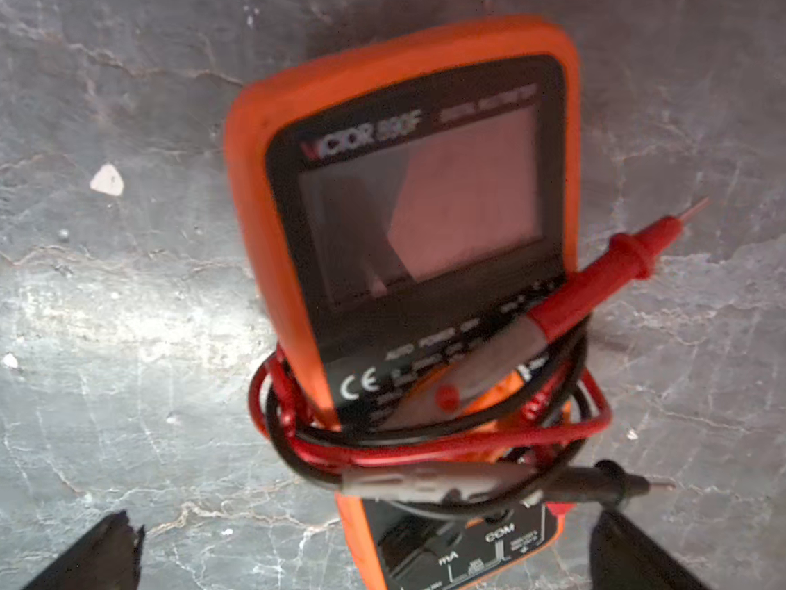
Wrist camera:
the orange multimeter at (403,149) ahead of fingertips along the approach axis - 3.7 centimetres
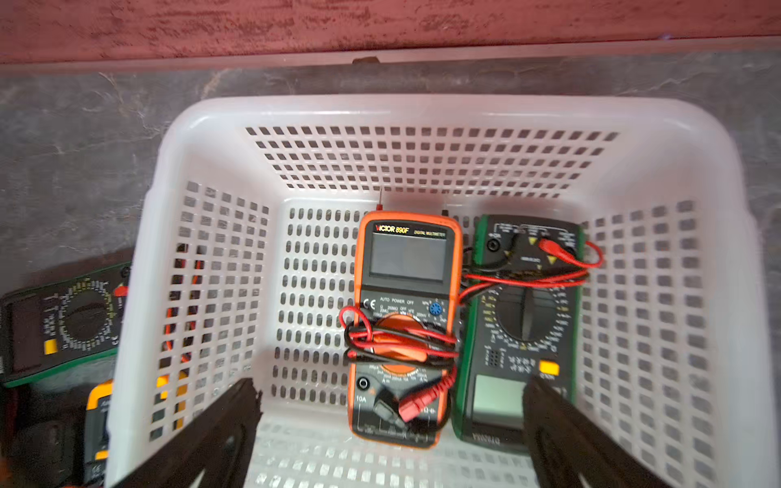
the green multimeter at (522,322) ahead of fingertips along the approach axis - 9.8 centimetres
